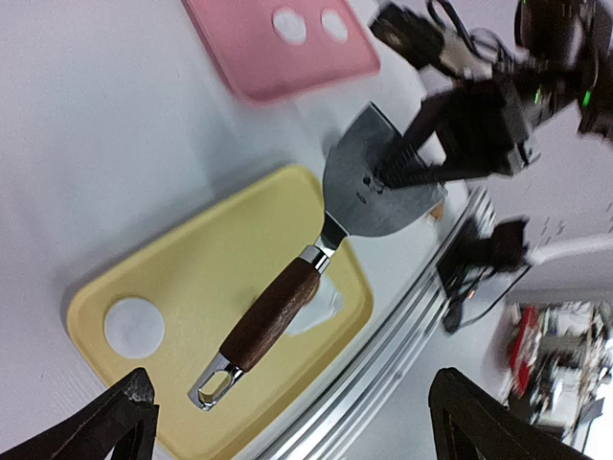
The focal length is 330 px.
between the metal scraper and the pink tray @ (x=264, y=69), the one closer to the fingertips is the metal scraper.
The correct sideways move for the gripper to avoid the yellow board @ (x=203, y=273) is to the right.
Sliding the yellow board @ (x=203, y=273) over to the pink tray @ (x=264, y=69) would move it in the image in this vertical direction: up.
